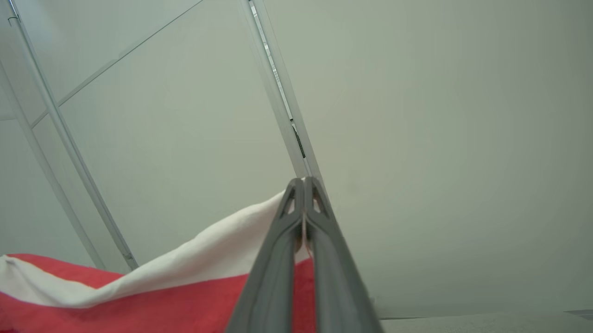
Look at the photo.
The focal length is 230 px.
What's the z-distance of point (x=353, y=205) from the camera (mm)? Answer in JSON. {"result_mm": 595}
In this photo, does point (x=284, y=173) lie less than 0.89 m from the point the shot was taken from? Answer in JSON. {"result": true}
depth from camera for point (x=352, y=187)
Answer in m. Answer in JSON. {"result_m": 0.585}
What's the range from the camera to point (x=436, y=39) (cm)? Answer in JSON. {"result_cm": 45.4}
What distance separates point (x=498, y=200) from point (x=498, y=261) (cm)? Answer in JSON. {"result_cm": 16.0}
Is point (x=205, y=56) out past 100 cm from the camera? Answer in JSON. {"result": false}
